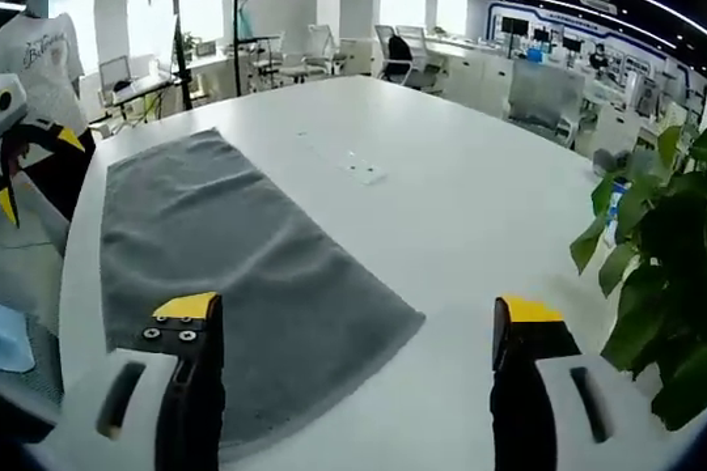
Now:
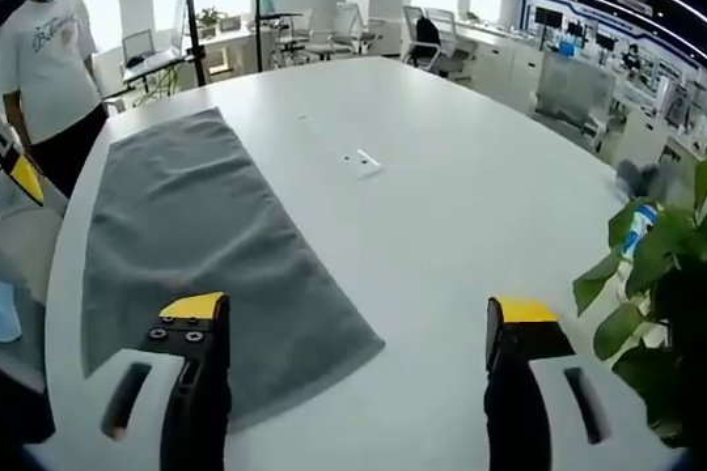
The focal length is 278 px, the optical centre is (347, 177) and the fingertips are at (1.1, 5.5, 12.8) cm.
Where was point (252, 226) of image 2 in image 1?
[280, 232]
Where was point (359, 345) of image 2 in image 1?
[405, 321]
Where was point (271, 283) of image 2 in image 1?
[310, 279]
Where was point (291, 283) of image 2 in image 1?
[329, 277]
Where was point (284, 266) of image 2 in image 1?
[319, 263]
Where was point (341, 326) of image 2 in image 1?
[384, 307]
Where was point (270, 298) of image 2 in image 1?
[312, 293]
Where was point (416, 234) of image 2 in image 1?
[429, 226]
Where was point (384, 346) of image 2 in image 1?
[425, 318]
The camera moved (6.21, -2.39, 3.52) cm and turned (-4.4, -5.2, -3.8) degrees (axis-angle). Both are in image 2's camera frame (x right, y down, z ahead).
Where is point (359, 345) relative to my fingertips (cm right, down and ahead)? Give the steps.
In image 1: (405, 321)
Lens distortion: too large to triangulate
Depth ≈ 22.9 cm
Right of the camera ≈ 1.1 cm
Down from the camera ≈ 16.0 cm
From the fingertips = (right, down, depth) - fingertips = (1.1, 16.0, 22.9) - (1.1, 5.5, 12.8) = (0.0, 10.5, 10.1) cm
Would closing now pinch that exact spot? no
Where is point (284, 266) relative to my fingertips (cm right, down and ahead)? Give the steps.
In image 1: (319, 263)
Lens distortion: small
With the camera's turn undone = (319, 263) rotated by (4.4, 5.2, 3.8) degrees = (340, 239)
Shift in x = 340 - 284 = 56 px
Pixels from centre = 340 - 347 = -7 px
Depth = (focal length * move right - pixels from centre * move ahead) / shift = (278 * 6.21 - (-7) * 3.52) / 56 = (1726.38 - (-24.64)) / 56 = 1751.02 / 56 = 31.3 cm
Right of the camera ≈ -7.4 cm
Down from the camera ≈ 10.6 cm
From the fingertips = (right, down, depth) - fingertips = (-7.4, 10.6, 31.3) - (1.1, 5.5, 12.8) = (-8.5, 5.1, 18.5) cm
Would closing now pinch that exact spot? no
